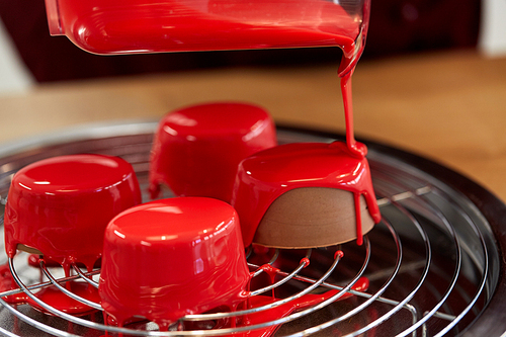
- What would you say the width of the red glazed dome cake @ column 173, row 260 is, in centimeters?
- 7.2 centimeters
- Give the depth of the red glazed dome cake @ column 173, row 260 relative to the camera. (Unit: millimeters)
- 398 millimeters
